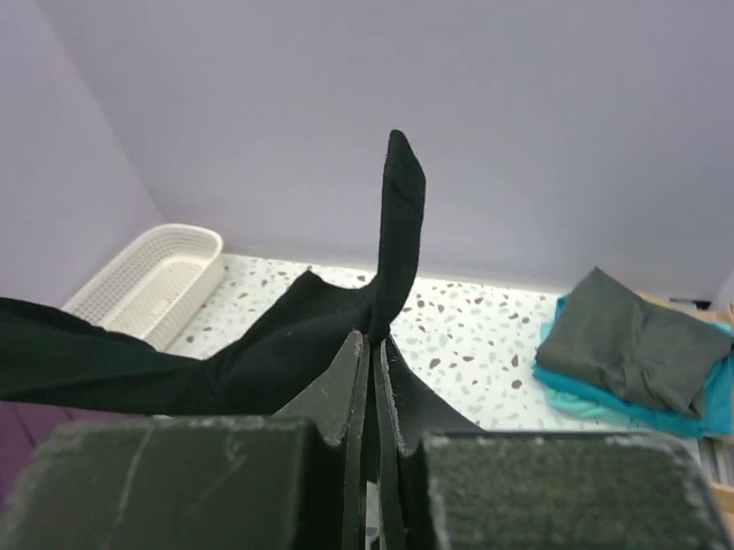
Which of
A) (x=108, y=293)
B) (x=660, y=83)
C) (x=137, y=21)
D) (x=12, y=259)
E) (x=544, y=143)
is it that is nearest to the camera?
(x=660, y=83)

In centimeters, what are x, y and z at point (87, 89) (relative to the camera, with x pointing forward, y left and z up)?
(89.0, 57.6, 38.4)

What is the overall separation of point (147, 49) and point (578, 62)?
705mm

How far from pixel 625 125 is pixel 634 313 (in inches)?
10.88

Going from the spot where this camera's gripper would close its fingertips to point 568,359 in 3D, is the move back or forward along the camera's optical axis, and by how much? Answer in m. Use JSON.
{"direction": "forward", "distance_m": 0.513}

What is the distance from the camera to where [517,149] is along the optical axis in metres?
0.70

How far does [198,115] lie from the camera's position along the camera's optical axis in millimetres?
849

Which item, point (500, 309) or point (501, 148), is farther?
point (500, 309)

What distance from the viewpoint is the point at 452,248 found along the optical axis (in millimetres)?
889

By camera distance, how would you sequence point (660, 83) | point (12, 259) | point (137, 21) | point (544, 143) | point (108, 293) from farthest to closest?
point (108, 293)
point (12, 259)
point (137, 21)
point (544, 143)
point (660, 83)

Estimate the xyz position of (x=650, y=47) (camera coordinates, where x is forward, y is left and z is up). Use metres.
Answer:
(0.554, -0.341, 0.292)

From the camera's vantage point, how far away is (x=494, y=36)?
1.962ft

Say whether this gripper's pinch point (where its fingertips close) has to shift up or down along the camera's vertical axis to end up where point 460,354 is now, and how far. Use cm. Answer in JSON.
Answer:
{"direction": "down", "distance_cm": 11.0}

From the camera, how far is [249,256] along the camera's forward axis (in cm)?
106.7

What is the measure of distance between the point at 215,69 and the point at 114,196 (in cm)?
42.1

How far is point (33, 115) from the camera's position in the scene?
810 millimetres

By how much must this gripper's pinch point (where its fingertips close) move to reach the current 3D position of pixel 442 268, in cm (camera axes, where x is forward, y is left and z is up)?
(79.3, -13.9, 4.6)

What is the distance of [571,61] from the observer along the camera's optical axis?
59.1cm

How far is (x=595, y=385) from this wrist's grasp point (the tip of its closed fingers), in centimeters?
60.5

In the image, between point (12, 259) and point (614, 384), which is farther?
point (12, 259)

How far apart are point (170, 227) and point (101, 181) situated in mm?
166

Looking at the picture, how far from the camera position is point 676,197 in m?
0.68

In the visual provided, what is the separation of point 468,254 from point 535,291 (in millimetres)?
145

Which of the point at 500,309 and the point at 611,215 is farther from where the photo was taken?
the point at 500,309

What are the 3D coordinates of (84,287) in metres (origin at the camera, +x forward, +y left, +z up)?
(0.937, 0.612, -0.010)

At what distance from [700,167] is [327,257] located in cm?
69.9

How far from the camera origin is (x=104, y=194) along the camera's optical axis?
0.97 meters
